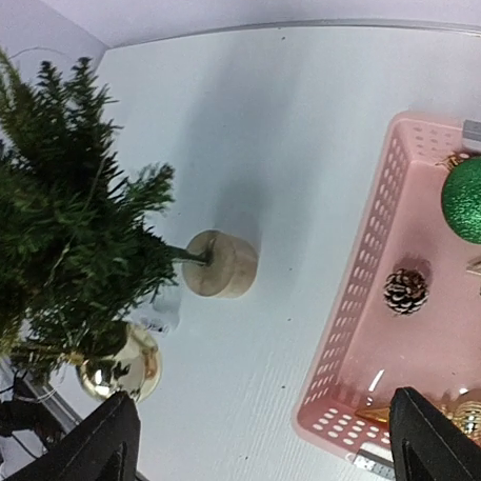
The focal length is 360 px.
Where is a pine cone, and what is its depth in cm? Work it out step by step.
Pixel: (405, 288)
Edge pixels: (405, 269), (405, 314)
Size in pixels = 314 - 269 = 45 px
Physical size ≈ 4.0 cm
Depth = focal length · physical size / size in pixels = 360 · 4.0 / 45 = 32.0 cm
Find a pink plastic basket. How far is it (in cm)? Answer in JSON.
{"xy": [445, 349], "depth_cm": 30.3}
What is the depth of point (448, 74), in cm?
35.6
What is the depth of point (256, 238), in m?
0.428
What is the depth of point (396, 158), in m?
0.316
